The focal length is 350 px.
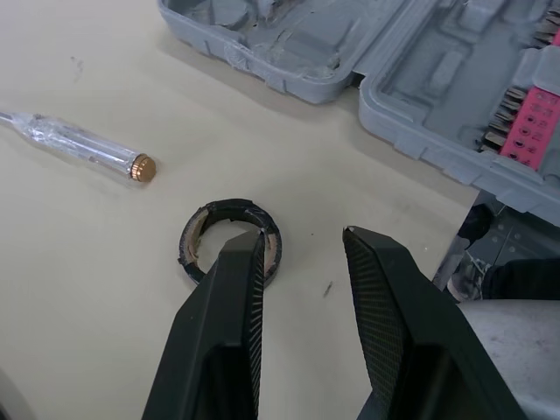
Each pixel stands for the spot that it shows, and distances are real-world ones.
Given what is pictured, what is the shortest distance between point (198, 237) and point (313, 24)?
132 millimetres

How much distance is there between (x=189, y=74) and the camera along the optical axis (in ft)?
0.602

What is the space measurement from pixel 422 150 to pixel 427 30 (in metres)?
0.076

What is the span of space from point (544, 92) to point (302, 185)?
0.124m

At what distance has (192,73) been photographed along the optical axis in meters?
0.184

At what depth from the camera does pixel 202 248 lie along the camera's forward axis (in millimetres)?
146

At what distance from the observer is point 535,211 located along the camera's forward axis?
5.66 inches

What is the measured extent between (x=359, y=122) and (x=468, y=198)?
6.0 centimetres

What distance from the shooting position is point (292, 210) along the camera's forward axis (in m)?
0.148

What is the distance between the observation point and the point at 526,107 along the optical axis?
0.155m

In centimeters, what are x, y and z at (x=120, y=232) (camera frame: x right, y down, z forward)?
(-6.8, 0.9, 14.8)

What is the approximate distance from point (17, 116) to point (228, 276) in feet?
0.578

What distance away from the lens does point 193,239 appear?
144mm

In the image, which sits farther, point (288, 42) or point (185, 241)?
point (288, 42)

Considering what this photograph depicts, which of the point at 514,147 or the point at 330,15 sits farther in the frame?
the point at 330,15

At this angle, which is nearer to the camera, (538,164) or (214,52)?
(538,164)

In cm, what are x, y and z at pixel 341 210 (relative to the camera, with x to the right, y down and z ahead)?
(2.7, 0.0, 14.8)

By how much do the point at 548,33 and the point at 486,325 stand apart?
0.692 ft

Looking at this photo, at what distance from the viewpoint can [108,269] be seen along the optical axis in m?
0.141

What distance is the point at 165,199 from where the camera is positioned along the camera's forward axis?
15.4cm

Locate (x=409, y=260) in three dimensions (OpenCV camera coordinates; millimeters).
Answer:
(28, 10, 71)
